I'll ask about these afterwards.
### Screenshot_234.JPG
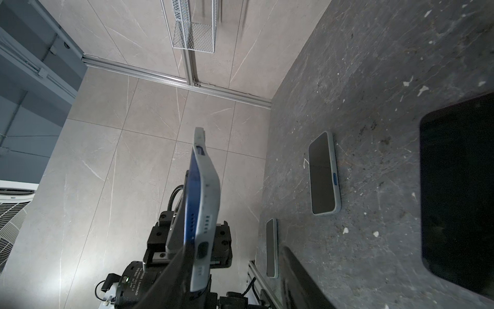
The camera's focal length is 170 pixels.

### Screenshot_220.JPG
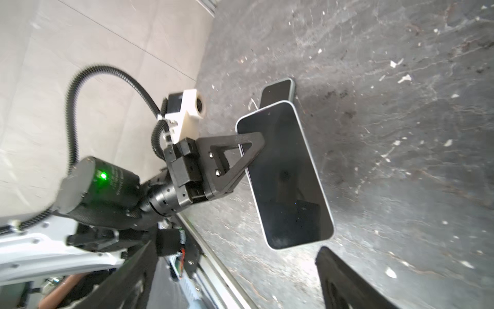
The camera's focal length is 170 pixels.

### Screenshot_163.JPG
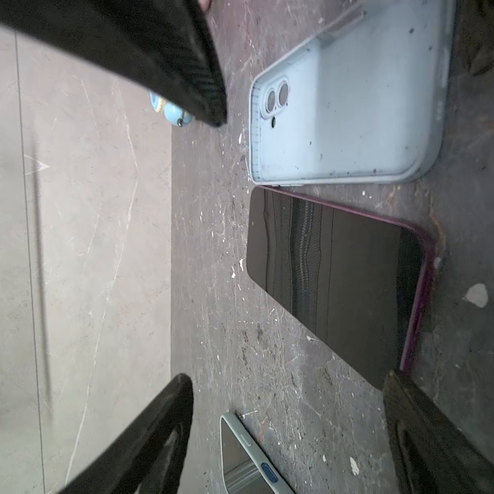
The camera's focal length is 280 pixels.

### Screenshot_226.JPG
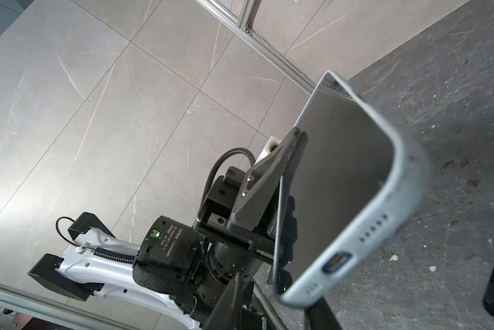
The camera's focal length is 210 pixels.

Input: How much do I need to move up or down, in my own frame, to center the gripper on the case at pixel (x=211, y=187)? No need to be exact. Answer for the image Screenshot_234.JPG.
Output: 33 mm up
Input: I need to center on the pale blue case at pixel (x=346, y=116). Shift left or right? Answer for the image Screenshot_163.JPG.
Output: right
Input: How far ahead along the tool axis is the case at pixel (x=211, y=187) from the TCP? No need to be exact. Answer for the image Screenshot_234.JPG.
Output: 11 mm
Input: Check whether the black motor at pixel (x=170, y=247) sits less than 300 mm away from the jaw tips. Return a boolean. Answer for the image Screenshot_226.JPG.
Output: true
